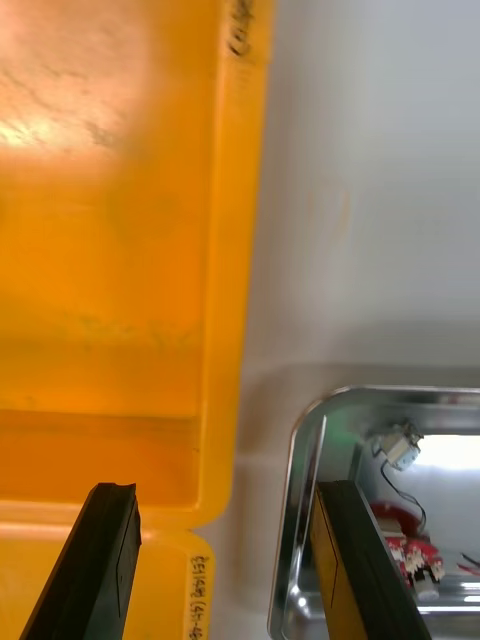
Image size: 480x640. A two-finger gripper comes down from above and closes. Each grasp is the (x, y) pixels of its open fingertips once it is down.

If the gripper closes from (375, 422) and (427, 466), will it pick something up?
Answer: Yes

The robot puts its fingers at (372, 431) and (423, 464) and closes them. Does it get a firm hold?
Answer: Yes

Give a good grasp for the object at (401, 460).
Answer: [[373, 425], [426, 466]]

